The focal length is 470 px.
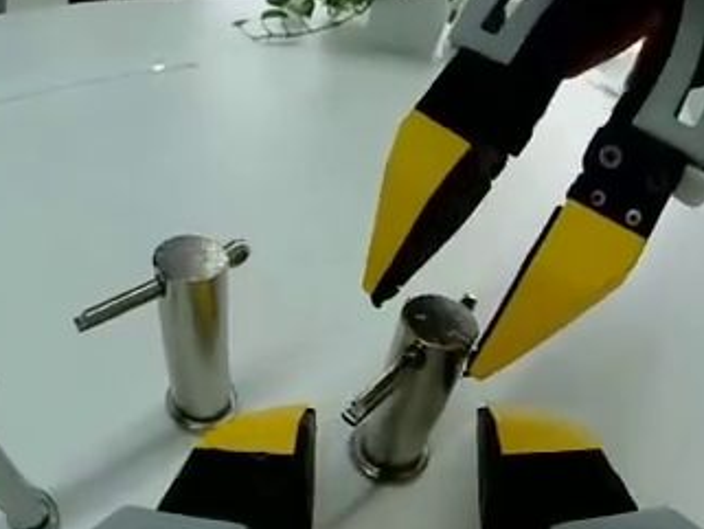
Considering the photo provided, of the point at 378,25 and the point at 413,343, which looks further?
the point at 378,25

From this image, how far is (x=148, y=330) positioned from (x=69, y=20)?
740mm

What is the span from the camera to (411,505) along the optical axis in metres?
0.132

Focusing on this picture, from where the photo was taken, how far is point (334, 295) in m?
0.209

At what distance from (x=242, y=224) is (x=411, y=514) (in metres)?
0.166

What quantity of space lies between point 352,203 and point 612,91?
1068mm

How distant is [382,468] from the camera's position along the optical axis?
0.137m

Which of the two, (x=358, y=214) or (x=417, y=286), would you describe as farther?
(x=358, y=214)

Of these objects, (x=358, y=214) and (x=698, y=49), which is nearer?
(x=698, y=49)

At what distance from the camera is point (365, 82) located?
0.521 metres

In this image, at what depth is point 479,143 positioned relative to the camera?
0.105 m

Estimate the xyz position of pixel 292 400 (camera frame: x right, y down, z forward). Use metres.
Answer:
(-0.021, 0.049, 0.159)

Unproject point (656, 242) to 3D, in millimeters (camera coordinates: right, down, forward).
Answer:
(245, -11, 317)

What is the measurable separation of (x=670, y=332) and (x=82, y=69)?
56.4 cm

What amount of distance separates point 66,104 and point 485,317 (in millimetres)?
362

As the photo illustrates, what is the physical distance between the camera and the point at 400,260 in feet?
0.376

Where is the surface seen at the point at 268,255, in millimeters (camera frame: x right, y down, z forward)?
(-40, -4, 223)

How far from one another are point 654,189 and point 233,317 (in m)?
0.157

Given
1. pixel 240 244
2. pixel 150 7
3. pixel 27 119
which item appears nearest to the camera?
pixel 240 244

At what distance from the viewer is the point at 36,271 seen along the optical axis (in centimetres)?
17.7

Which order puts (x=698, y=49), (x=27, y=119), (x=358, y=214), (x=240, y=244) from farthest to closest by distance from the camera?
(x=27, y=119) > (x=358, y=214) > (x=240, y=244) > (x=698, y=49)

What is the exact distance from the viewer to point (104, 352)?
156 mm

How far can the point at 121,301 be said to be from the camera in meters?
0.099
